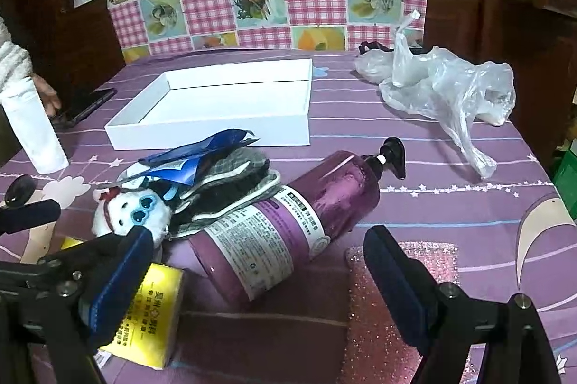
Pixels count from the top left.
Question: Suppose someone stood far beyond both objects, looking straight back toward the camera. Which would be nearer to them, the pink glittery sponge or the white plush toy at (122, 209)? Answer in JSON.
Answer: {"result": "the white plush toy"}

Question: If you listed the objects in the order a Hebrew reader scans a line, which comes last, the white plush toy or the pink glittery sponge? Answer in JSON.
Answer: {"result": "the white plush toy"}

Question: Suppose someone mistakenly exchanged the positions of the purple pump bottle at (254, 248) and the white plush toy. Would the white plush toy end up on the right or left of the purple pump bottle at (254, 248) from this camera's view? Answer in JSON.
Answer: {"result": "right"}

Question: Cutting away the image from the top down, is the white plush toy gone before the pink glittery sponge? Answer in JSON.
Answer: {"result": "yes"}

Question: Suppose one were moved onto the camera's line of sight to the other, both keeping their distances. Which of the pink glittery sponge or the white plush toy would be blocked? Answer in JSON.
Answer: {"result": "the white plush toy"}

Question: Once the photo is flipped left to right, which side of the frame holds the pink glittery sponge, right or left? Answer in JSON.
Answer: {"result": "left"}

